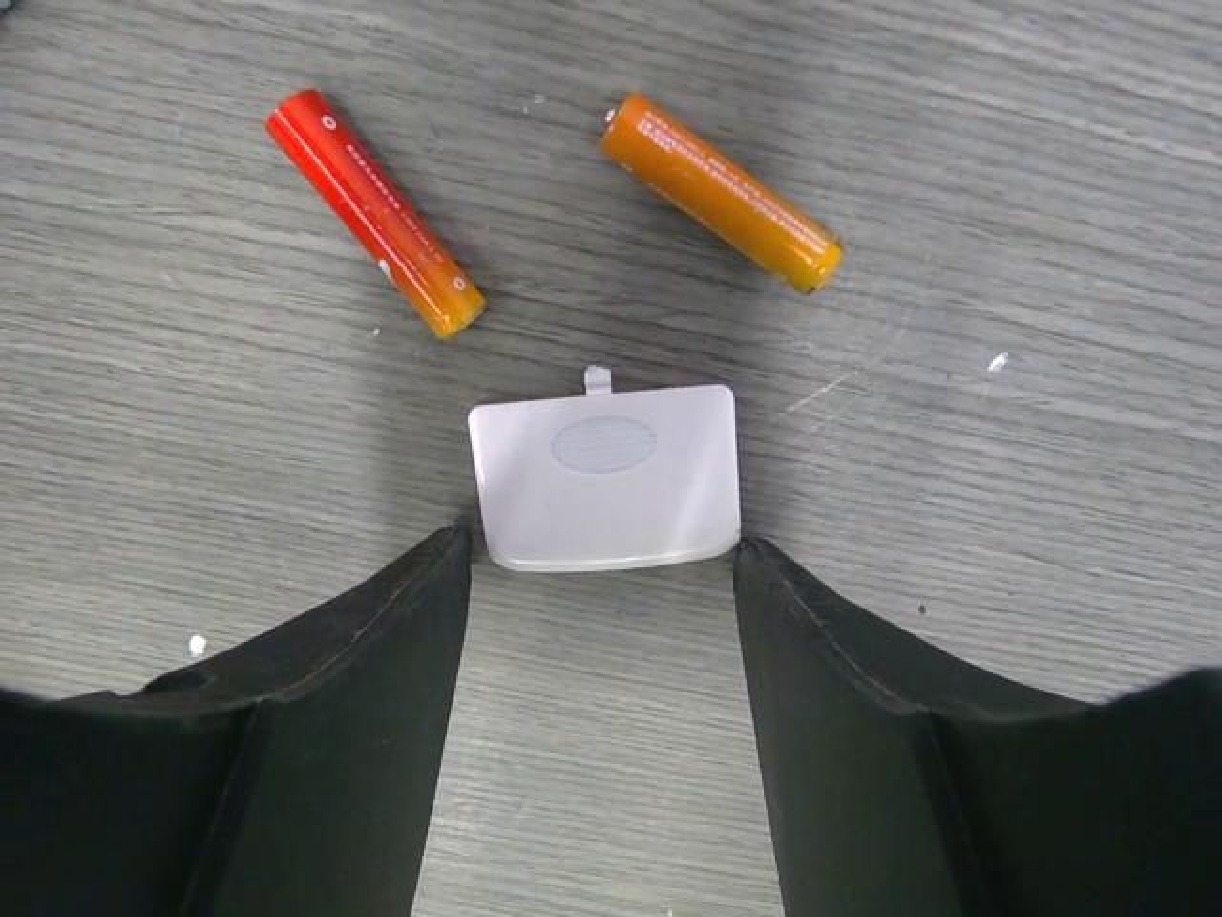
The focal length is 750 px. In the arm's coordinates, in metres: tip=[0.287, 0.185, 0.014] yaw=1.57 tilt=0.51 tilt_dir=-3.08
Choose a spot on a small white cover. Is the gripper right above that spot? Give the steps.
Small white cover: at (608, 478)
Where the gripper would land: (600, 548)
Error right in the image: about 0.002 m
Error up in the image: about 0.017 m
Image right, in the arm's axes = (cos(yaw), sin(yaw)) = (cos(1.57), sin(1.57)) = (0.001, 1.000)
Image up, in the arm's axes = (-sin(yaw), cos(yaw)) = (-1.000, 0.001)
Move = error right * image right + error up * image up = 0.002 * (0.001, 1.000) + 0.017 * (-1.000, 0.001) = (-0.017, 0.002) m
Target = tip + move = (0.287, 0.185) + (-0.017, 0.002) = (0.270, 0.187) m
Length of the move = sqrt((-0.017)^2 + 0.002^2) = 0.017 m
Lined up (within 0.02 m)? 0.017 < 0.02, so yes
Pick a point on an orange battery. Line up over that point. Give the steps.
Orange battery: at (646, 142)
Where the gripper would land: (600, 548)
Error right in the image: about 0.007 m
Error up in the image: about 0.075 m
Image right, in the arm's axes = (cos(yaw), sin(yaw)) = (cos(1.57), sin(1.57)) = (0.001, 1.000)
Image up, in the arm's axes = (-sin(yaw), cos(yaw)) = (-1.000, 0.001)
Move = error right * image right + error up * image up = 0.007 * (0.001, 1.000) + 0.075 * (-1.000, 0.001) = (-0.075, 0.007) m
Target = tip + move = (0.287, 0.185) + (-0.075, 0.007) = (0.212, 0.192) m
Length of the move = sqrt((-0.075)^2 + 0.007^2) = 0.075 m
Lined up to begin with (within 0.02 m)? 0.075 >= 0.02, so no
